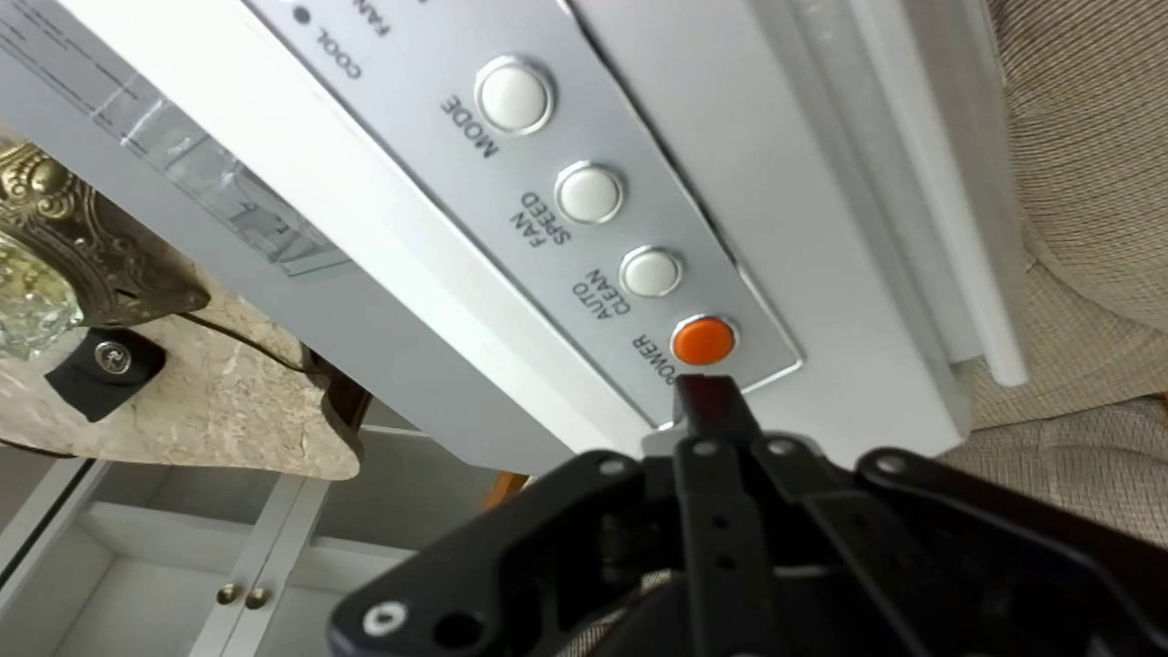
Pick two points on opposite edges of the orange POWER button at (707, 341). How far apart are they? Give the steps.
Physical span ≈ 1.7 cm
Endpoints: (671, 341), (737, 341)
Apparent span = 737 - 671 = 66 px
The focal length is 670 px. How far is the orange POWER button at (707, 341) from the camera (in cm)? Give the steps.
Depth = focal length * physical span / apparent span = 670 * 1.7 / 66 = 17.3 cm
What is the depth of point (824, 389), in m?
0.186
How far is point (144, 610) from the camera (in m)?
1.444
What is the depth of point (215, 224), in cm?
20.7
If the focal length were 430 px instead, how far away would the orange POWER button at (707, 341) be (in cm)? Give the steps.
Depth = focal length * physical span / apparent span = 430 * 1.7 / 66 = 11.1 cm
